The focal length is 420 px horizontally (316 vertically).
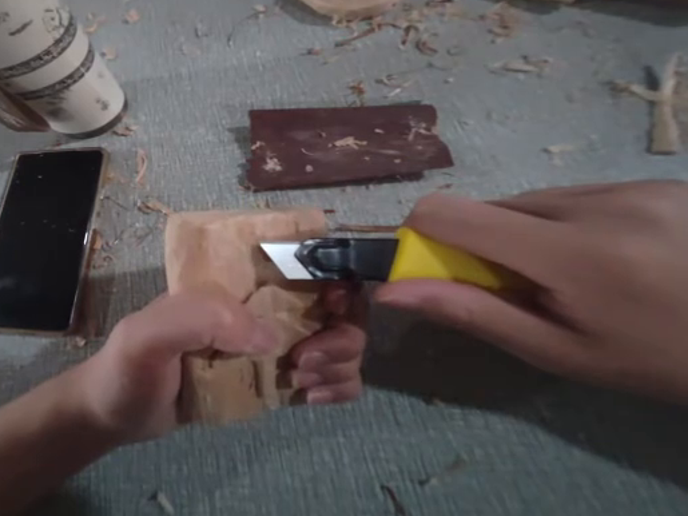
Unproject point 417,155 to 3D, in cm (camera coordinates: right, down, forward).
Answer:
(4.1, -7.8, 26.1)

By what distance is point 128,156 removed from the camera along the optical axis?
26.0 centimetres

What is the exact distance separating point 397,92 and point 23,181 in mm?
270

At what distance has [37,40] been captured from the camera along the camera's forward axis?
0.152 meters

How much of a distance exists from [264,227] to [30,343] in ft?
0.627

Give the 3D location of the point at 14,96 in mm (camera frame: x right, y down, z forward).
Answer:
(-178, -117, 178)

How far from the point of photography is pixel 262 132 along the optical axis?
26.2cm

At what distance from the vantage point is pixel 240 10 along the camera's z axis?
0.297 meters

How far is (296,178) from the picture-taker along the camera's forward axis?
258 millimetres

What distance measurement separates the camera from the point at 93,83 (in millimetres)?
213

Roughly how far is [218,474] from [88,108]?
0.916ft

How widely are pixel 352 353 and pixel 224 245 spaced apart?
8.1 centimetres

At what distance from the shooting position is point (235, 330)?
14.9 cm

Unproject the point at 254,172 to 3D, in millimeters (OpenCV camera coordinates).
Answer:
(-51, -69, 259)

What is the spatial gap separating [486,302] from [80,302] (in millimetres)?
208

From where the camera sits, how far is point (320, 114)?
0.265 metres

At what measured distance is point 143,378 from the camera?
0.152 meters

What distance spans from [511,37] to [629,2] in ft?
0.230
